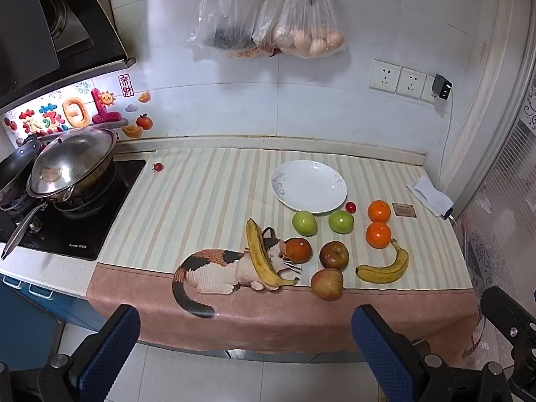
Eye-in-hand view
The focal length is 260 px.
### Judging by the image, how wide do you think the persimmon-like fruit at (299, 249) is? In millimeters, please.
62 mm

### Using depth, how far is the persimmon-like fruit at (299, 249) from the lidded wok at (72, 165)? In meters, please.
0.610 m

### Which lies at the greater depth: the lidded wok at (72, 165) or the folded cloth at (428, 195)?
the folded cloth

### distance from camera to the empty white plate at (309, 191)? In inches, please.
27.3 in

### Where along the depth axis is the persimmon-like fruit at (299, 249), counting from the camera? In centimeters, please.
53.8 cm

